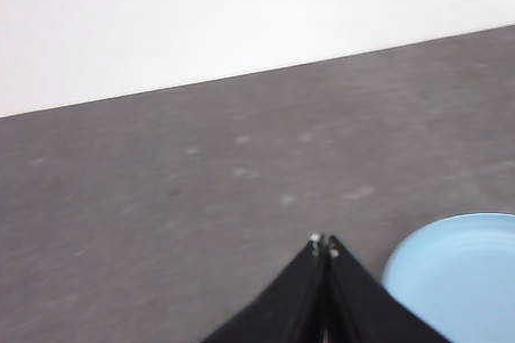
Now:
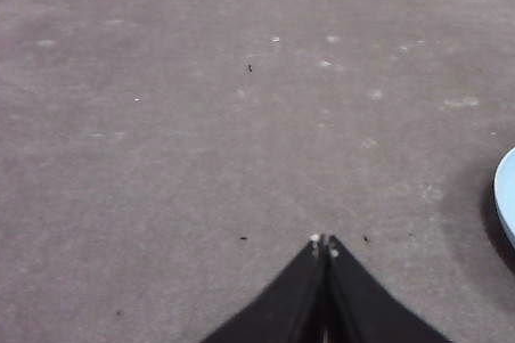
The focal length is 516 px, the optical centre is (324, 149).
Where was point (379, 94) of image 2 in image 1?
[291, 198]
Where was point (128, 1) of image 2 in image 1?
[46, 131]
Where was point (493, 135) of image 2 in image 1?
[386, 224]
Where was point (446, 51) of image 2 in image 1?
[342, 135]
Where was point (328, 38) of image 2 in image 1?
[238, 139]
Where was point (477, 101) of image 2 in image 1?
[372, 189]
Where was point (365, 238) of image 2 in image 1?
out of view
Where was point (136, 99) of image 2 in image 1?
[78, 254]
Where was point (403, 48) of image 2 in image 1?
[306, 138]
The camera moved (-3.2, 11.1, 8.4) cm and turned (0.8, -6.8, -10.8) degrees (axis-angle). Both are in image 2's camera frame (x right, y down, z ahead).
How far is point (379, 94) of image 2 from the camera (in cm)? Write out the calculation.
Match in image 1: (291, 198)
Lens distortion: small
Corrected for the turn = (291, 198) rotated by (-0.8, 6.8, 10.8) degrees = (343, 204)
Shift in y = 204 - 94 = 110 px
Pixels from centre = 204 - 149 = 55 px
Depth = (focal length × move down - pixels from centre × move ahead) / shift = (516 × 11.1 - 55 × 8.4) / 110 = (5727.6 - 462) / 110 = 5265.6 / 110 = 47.9 cm
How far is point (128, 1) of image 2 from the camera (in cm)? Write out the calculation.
Match in image 1: (46, 131)
Lens distortion: small
Corrected for the turn = (46, 131) rotated by (-0.8, 6.8, 10.8) degrees = (128, 96)
Shift in y = 96 - 1 = 95 px
Pixels from centre = 96 - 149 = -53 px
Depth = (focal length × move down - pixels from centre × move ahead) / shift = (516 × 11.1 - (-53) × 8.4) / 95 = (5727.6 - (-445.2)) / 95 = 6172.8 / 95 = 65.0 cm
